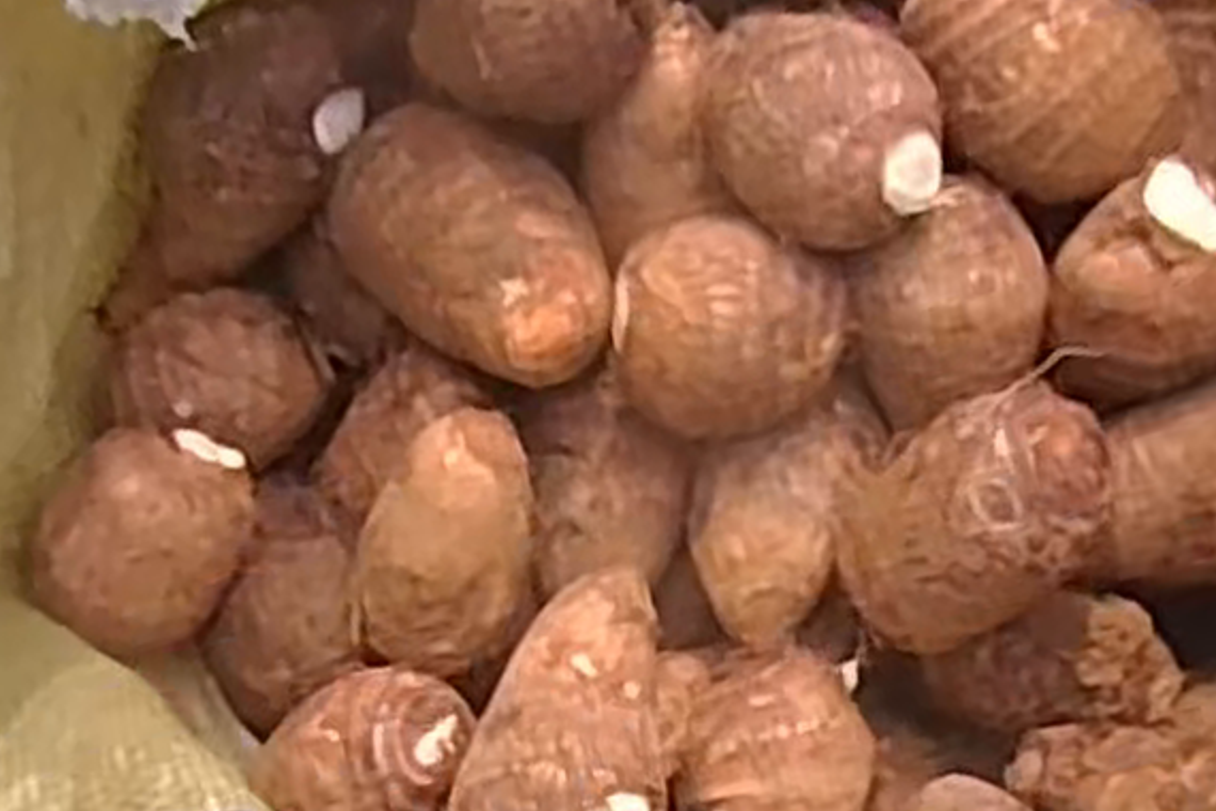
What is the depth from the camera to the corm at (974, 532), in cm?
39.4
